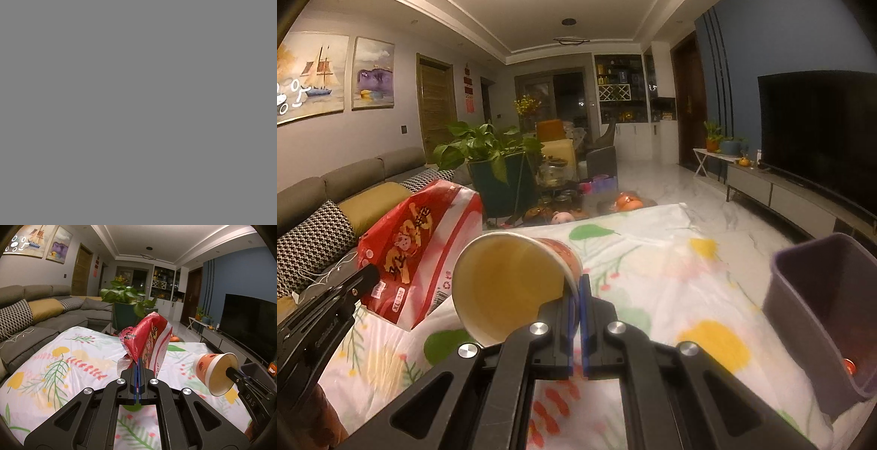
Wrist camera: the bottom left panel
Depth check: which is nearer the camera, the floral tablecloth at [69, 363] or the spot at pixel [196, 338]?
floral tablecloth at [69, 363]
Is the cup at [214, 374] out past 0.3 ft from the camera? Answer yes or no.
Yes.
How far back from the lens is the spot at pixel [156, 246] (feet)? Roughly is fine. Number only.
8
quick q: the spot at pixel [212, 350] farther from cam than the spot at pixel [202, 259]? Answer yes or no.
No.
